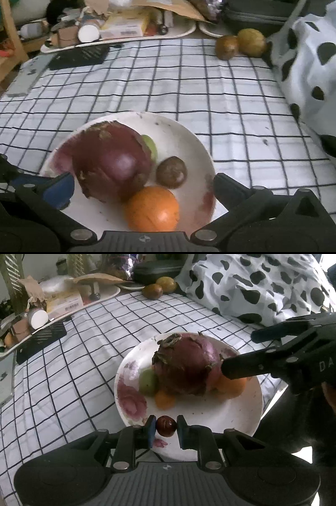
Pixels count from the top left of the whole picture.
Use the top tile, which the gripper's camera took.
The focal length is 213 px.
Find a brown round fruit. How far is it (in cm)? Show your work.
Pixel: (171, 171)
Endpoints: (155, 172), (187, 172)
Size in the image = 187 - 155 = 32 px
Actual size ≈ 3.4 cm
Distance from the camera = focal length · actual size / size in the image = 213 · 3.4 / 32 = 22.6 cm
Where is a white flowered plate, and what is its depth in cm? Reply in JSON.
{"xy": [192, 140], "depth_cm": 23.2}
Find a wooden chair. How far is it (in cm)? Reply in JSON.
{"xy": [7, 13], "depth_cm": 69.9}
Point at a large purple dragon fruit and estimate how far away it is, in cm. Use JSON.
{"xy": [113, 163], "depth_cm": 16.8}
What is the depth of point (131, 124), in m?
0.27
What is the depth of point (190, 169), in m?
0.22
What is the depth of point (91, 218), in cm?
21.2
